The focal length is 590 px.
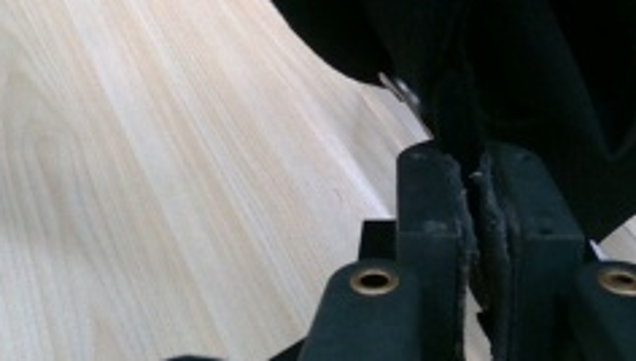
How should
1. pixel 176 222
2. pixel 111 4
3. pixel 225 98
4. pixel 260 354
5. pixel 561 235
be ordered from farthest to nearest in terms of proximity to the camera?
pixel 111 4 > pixel 225 98 > pixel 176 222 > pixel 260 354 > pixel 561 235

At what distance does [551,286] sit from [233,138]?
0.804ft

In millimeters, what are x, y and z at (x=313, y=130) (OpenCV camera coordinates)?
(-1, -26, 305)

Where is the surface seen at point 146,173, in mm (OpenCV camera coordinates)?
(-80, -4, 297)

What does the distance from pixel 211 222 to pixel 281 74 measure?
96mm

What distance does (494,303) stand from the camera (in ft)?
0.271

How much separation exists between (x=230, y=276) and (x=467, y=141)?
0.602ft

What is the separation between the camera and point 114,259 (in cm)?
27.2

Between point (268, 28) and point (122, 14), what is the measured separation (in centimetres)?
8.6

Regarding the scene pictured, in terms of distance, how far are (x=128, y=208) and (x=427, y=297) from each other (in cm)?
23.1

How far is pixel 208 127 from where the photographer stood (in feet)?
1.020

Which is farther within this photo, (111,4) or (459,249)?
(111,4)

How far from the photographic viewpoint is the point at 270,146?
30.1 cm

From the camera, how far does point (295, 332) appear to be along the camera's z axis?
247mm

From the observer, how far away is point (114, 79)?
0.332 metres

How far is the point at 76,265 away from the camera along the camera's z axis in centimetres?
27.1

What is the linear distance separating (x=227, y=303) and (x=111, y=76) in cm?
15.1

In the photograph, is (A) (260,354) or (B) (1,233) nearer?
(A) (260,354)

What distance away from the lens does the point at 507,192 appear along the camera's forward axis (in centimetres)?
8.3

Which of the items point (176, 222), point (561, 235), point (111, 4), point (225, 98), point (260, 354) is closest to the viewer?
point (561, 235)

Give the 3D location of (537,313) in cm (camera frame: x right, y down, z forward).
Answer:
(2.9, 1.8, 7.5)

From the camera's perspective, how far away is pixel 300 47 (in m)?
0.340

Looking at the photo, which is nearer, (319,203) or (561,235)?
(561,235)
